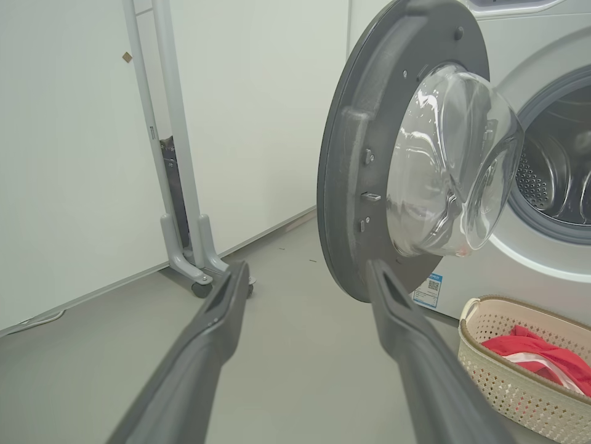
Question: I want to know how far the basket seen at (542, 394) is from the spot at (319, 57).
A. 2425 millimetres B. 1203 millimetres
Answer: B

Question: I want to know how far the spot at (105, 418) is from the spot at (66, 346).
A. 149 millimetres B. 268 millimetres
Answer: B

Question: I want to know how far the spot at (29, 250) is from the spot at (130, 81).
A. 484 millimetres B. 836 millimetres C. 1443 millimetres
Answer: A

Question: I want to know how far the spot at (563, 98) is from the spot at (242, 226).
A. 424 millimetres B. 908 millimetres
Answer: B

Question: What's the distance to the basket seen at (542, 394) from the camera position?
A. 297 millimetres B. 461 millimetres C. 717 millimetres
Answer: B

